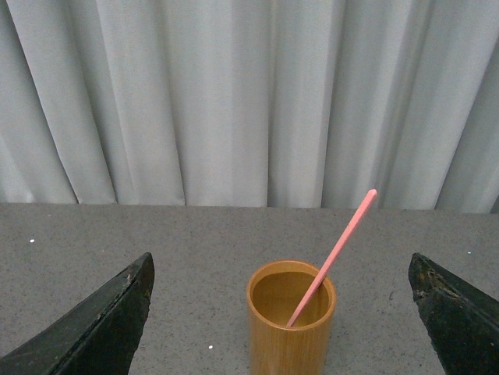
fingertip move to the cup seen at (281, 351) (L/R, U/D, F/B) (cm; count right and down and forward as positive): (2.0, 18.9, 9.0)
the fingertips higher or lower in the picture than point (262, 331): higher
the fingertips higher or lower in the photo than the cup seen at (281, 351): higher
